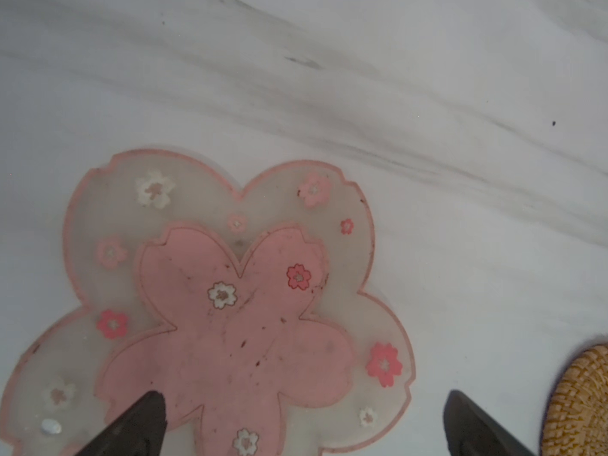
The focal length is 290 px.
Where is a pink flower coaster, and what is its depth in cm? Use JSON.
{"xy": [227, 313], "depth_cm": 11.8}
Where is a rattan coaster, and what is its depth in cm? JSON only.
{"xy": [607, 421], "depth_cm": 17.4}
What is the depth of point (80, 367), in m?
0.104
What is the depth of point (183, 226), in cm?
11.5
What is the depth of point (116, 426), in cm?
7.6
